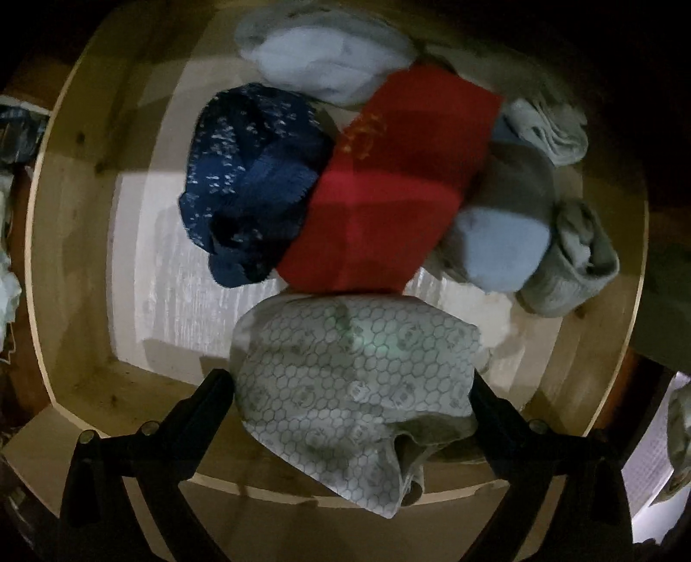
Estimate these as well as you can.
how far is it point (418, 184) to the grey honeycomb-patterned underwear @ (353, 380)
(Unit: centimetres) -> ~7.6 centimetres
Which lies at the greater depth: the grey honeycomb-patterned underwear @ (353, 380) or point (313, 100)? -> point (313, 100)
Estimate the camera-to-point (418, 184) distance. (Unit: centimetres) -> ~9.5 centimetres
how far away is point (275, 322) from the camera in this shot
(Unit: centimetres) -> ~10.3 centimetres
